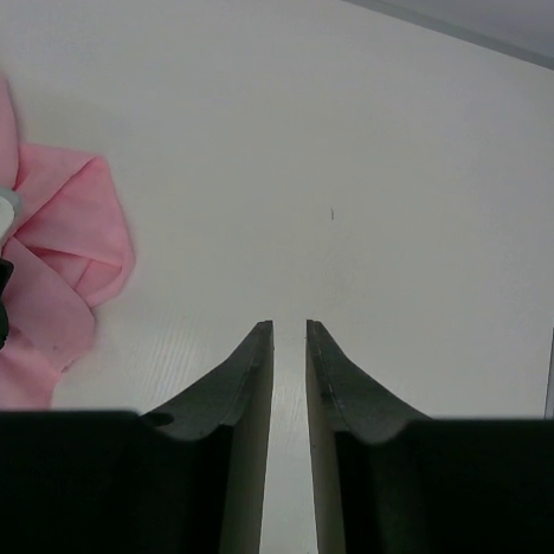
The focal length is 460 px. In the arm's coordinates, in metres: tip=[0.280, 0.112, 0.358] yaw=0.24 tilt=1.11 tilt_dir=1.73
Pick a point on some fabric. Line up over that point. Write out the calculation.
Fabric: at (68, 249)
Spot straight below the gripper: (239, 364)
Offset right in the image: about -0.176 m
Offset up in the image: about 0.114 m
Image right, in the arm's axes = (cos(yaw), sin(yaw)) = (cos(0.24), sin(0.24)) = (0.971, 0.238)
Image up, in the arm's axes = (-sin(yaw), cos(yaw)) = (-0.238, 0.971)
Move = offset right * image right + offset up * image up = -0.176 * (0.971, 0.238) + 0.114 * (-0.238, 0.971) = (-0.198, 0.069) m
Target = tip + move = (0.280, 0.112) + (-0.198, 0.069) = (0.082, 0.181) m
Length of the move = sqrt((-0.198)^2 + 0.069^2) = 0.210 m
Lined up already (within 0.02 m)? 0.210 >= 0.02, so no
